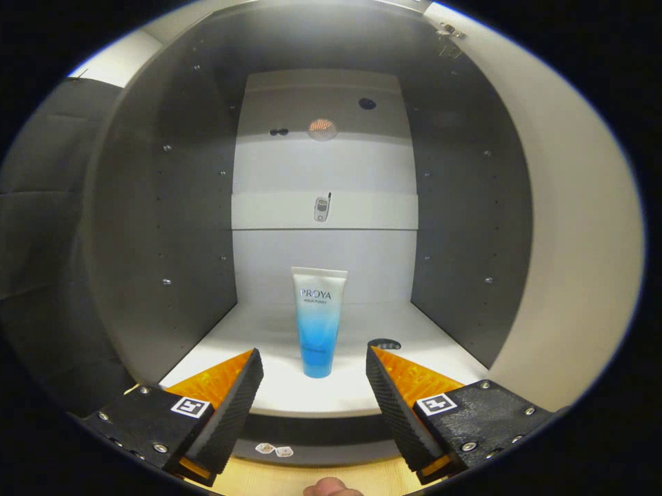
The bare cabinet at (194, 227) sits 25 cm from the camera.
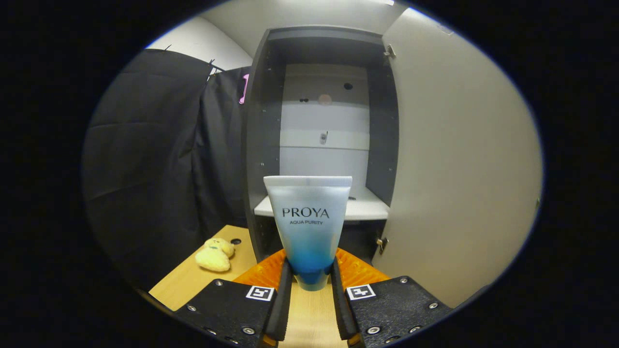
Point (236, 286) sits 6 cm from the camera.
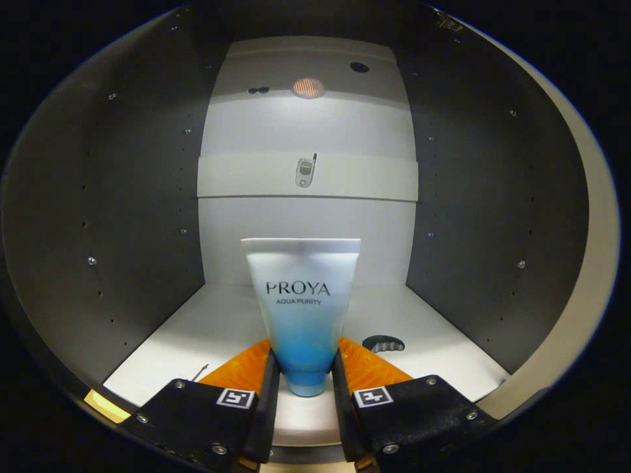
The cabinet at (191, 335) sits 18 cm from the camera.
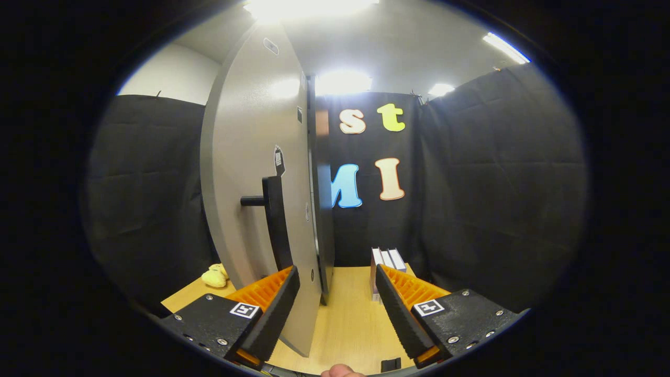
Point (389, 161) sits 104 cm from the camera.
